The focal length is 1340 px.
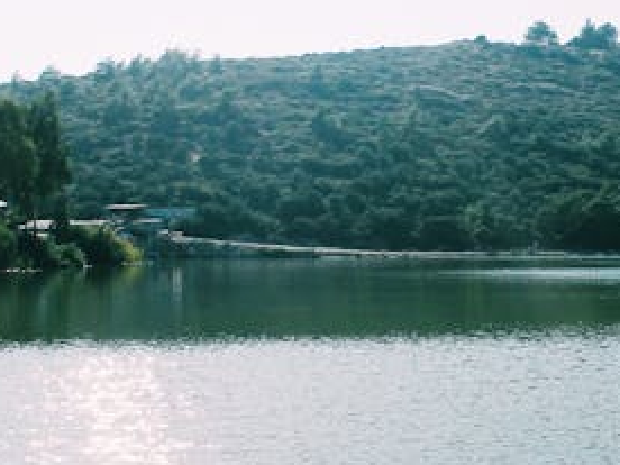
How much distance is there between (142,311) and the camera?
78904 millimetres

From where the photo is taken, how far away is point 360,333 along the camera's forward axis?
62034mm

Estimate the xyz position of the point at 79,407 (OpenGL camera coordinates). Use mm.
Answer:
(-6591, -5101, -40522)

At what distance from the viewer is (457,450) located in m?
31.2

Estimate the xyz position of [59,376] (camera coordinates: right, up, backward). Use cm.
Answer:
(-854, -499, -4836)

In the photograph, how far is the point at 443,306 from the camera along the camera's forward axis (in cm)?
7750

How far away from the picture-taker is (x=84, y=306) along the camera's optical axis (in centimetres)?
8269

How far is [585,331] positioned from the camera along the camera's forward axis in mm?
59907

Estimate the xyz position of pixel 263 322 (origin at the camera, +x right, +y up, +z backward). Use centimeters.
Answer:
(-227, -462, -6995)

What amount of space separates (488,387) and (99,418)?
11.9 m

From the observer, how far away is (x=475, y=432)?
33.6m

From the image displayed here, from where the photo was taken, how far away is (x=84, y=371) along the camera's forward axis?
1953 inches

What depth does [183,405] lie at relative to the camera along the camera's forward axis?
40.5m
